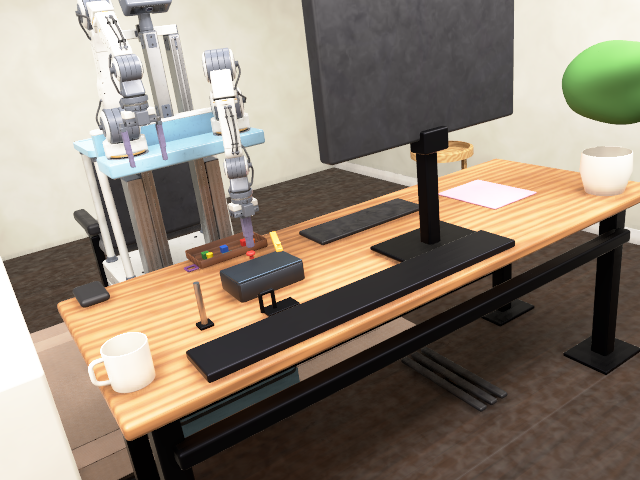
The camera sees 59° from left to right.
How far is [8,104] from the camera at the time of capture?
4.228 metres

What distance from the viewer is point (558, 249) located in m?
3.495

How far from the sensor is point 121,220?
110.65 inches

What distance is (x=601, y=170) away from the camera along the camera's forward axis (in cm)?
205.4

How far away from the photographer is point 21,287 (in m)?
3.924

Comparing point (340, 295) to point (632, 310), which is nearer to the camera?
point (340, 295)

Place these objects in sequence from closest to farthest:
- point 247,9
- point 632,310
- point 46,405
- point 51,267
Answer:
point 46,405 → point 632,310 → point 51,267 → point 247,9

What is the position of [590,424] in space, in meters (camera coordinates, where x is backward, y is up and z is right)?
(-2.083, -0.676, 0.991)

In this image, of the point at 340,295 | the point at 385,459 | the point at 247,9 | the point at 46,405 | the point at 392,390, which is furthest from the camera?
the point at 247,9

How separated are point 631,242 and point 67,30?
422.6 cm

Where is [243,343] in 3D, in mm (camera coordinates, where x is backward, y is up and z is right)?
(-1378, -251, -185)

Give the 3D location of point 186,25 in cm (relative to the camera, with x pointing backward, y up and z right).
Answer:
(-479.8, 181.0, -112.6)

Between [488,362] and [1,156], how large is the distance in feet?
12.458

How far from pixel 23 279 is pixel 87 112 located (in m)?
1.411

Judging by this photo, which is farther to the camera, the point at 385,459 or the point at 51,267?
the point at 51,267

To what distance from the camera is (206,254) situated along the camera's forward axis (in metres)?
1.927

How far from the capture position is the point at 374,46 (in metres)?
1.502

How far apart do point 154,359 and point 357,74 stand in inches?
35.18

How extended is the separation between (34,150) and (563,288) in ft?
12.738

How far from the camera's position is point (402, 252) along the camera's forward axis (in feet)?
5.864

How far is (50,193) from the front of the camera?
453.9cm

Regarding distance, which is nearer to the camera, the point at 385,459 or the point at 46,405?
the point at 46,405

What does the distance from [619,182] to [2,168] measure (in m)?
4.166
